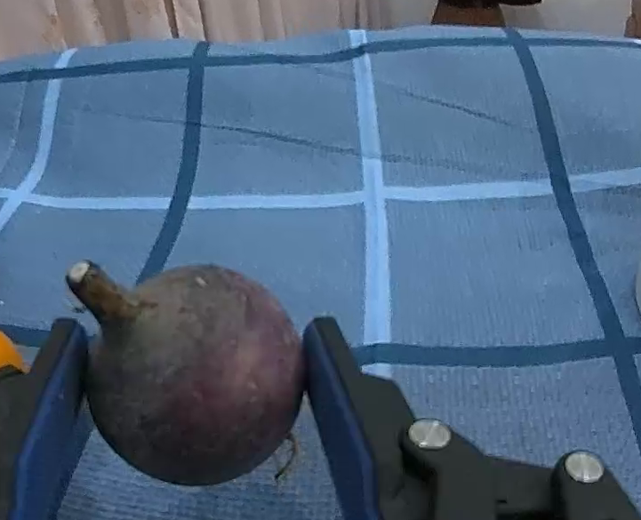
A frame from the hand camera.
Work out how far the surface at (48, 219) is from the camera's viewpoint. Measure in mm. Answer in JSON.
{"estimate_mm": 279}
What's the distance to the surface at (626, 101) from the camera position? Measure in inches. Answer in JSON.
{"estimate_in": 11.2}
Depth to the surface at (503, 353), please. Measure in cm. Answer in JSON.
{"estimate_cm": 20.3}
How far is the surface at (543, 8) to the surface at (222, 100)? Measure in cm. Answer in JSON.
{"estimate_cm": 229.3}
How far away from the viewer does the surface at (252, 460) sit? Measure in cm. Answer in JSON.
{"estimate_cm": 10.9}
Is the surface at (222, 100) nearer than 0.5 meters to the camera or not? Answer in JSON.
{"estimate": true}
